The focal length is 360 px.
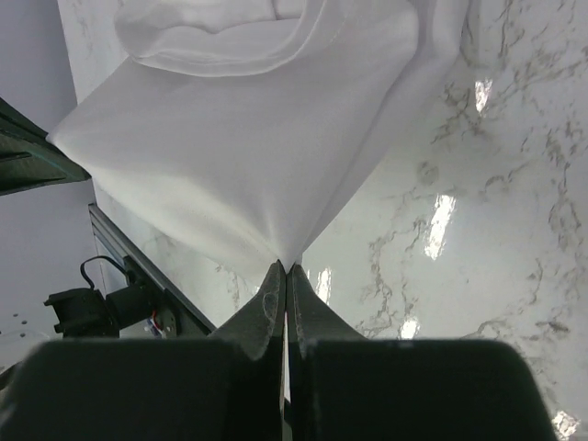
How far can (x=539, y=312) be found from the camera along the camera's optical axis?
173mm

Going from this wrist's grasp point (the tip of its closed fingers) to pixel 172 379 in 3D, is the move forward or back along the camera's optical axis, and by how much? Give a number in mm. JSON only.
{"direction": "back", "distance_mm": 117}

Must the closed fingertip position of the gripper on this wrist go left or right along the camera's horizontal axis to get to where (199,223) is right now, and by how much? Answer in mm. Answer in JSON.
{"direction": "left", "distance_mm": 46}

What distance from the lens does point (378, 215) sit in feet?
0.748

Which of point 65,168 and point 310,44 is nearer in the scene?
point 310,44

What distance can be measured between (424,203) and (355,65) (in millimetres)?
84

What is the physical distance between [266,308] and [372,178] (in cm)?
14.9

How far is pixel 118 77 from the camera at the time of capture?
0.243 metres

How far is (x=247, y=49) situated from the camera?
0.217 m

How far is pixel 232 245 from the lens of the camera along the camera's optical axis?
0.175m

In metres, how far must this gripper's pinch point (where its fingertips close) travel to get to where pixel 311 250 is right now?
0.137

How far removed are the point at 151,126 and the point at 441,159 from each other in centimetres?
16.6

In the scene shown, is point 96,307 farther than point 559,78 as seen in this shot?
Yes

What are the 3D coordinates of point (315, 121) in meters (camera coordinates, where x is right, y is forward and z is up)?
(0.011, 0.175, 0.048)

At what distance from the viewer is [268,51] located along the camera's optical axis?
21.0cm

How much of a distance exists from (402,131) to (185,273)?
14.73 inches

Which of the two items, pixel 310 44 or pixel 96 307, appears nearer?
pixel 310 44

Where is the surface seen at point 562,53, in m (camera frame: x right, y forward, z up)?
(0.107, 0.141, 0.067)

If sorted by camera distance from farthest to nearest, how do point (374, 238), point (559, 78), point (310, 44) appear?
point (374, 238)
point (310, 44)
point (559, 78)

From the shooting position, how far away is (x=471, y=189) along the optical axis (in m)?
0.182

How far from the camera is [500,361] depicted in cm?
3.2

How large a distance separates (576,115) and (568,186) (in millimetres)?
29

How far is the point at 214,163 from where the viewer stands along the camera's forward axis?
0.603ft

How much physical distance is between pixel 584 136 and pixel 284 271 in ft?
0.434

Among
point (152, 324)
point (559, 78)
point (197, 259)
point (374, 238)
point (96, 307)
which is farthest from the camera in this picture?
point (152, 324)

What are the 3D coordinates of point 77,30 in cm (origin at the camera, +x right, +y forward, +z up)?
(-32.6, 53.9, 28.9)

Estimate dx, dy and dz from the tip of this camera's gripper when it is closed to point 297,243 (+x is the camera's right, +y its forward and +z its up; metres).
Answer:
(0.004, -0.004, 0.012)
